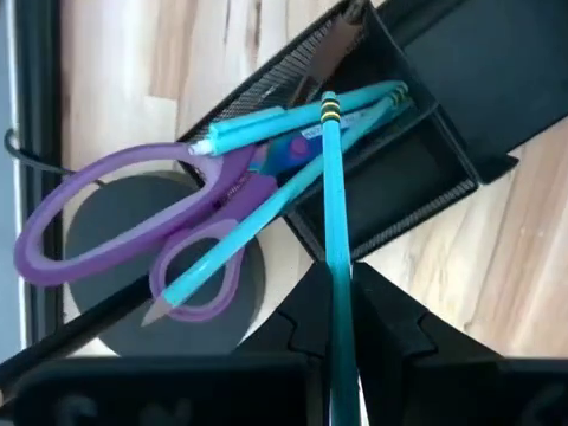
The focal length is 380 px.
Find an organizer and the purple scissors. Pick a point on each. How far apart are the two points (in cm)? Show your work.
Organizer: pixel (504, 63), depth ≈ 21.9 cm
Purple scissors: pixel (207, 213), depth ≈ 15.9 cm
Offset in the image plane ≈ 17.8 cm
Depth offset = 21.9 − 15.9 = 6.0 cm
Distance = √(offset in the image plane² + depth offset²) = √(17.8² + 6.0²) = 18.8 cm
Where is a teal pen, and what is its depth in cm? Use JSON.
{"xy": [247, 129], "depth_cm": 15.9}
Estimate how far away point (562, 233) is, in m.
0.236
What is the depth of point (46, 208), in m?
0.140
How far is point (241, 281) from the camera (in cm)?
25.8
